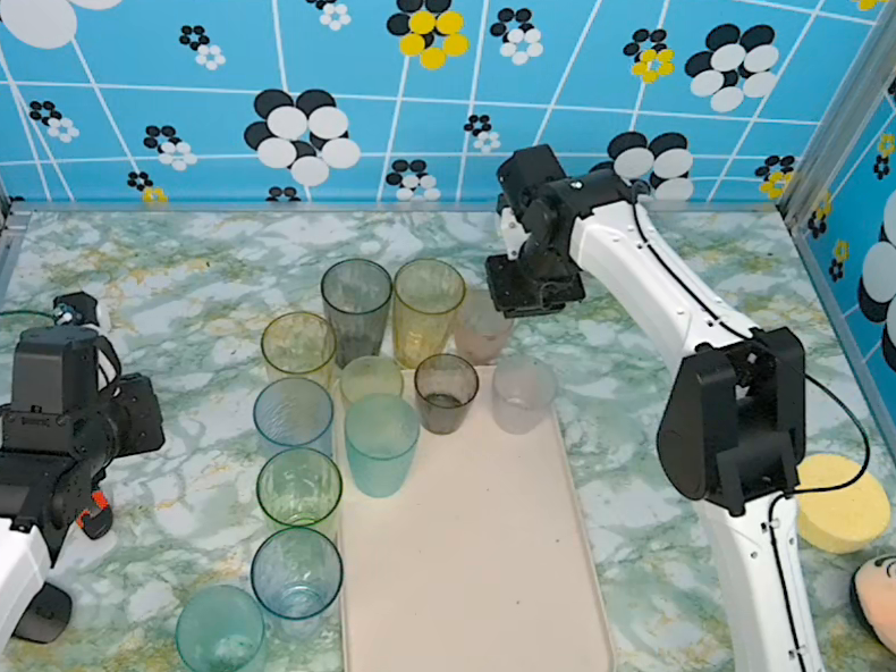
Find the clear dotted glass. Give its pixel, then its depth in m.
(521, 391), 1.009 m
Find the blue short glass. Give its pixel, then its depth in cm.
(289, 411), 92.9 cm
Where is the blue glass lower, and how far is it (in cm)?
(295, 581), 86.0 cm
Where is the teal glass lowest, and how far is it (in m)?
(222, 636), 0.843 m
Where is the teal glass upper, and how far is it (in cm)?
(385, 435), 93.9 cm
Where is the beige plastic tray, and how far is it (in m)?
(458, 584), 0.877 m
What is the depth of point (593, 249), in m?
0.734
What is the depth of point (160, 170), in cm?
122.3
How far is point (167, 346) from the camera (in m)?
1.078
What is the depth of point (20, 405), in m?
0.596
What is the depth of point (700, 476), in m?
0.630
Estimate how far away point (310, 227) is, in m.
1.212
